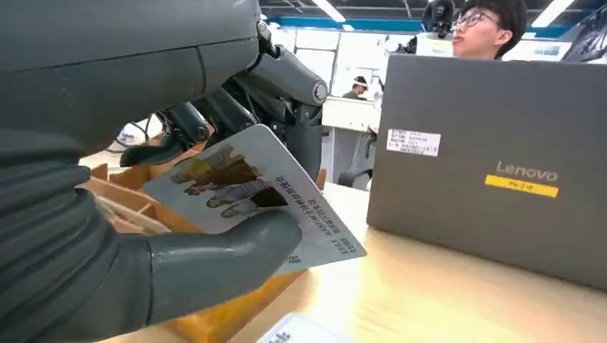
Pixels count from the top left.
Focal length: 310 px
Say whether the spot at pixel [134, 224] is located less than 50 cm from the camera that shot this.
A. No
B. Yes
B.
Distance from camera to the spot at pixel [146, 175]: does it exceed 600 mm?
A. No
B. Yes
A.
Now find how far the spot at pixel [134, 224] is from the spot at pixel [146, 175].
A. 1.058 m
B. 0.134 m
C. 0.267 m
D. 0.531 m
B.
